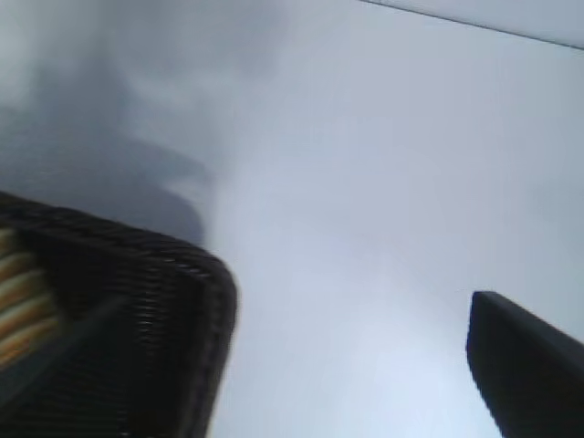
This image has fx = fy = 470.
<question>How far away from the viewer does the spot at pixel (238, 138) sit in cm? A rough figure will do.</question>
<answer>40 centimetres</answer>
<question>Work out how far the spot at pixel (526, 365) is from the camera's viewpoint. (in cm) A rough figure will do.</question>
<answer>9 centimetres</answer>
<question>Where along the depth axis is the spot at pixel (459, 37), counting from the camera in cm? A rough figure will do.</question>
<answer>42 centimetres</answer>
<question>How much is the distance from the spot at pixel (459, 37) to the spot at pixel (238, 138) in cm? A rough figure will do.</question>
<answer>21 centimetres</answer>
<question>Give me the range from the camera to the spot at pixel (300, 240). (in cm) A rough figure will do.</question>
<answer>39 centimetres</answer>
<question>I'd like the distance from the camera to the spot at pixel (519, 81). (in cm) A rough figure will do.</question>
<answer>41 centimetres</answer>
<question>The spot at pixel (300, 240) is how far from the spot at pixel (519, 81) in cm? A rough figure will do.</question>
<answer>24 centimetres</answer>
